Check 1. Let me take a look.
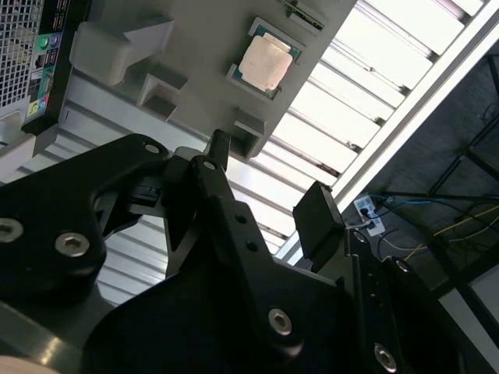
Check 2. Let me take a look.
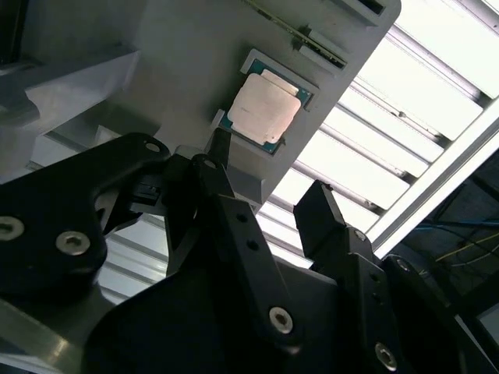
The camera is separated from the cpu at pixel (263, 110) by 9 inches.
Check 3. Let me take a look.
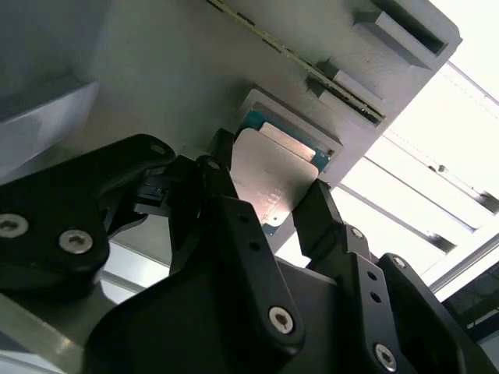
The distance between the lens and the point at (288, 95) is 6 inches.
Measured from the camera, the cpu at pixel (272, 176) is 6 inches away.
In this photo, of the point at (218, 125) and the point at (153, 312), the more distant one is the point at (218, 125).
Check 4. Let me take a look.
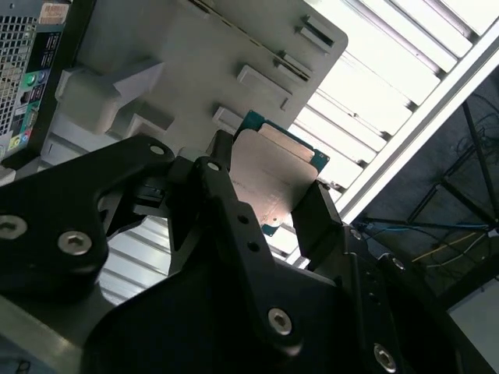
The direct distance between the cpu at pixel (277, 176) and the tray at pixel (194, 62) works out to 8 inches.
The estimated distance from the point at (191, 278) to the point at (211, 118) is 11 inches.
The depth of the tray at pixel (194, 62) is 12 inches.
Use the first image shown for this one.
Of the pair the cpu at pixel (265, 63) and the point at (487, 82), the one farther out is the point at (487, 82).
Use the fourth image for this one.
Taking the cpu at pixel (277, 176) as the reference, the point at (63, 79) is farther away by 5 inches.
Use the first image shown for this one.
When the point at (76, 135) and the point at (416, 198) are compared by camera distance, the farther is the point at (416, 198).
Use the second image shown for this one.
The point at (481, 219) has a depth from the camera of 50 inches.
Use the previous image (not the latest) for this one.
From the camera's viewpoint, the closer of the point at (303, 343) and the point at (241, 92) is the point at (303, 343).
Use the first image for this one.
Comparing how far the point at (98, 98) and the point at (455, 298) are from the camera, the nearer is the point at (98, 98).
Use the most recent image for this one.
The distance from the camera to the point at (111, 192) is 3 inches.
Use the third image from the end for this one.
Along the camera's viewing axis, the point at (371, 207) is 11 inches out.
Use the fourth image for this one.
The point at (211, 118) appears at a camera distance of 13 inches.
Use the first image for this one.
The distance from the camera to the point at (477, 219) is 54 inches.
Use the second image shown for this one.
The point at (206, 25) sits 8 inches from the camera.
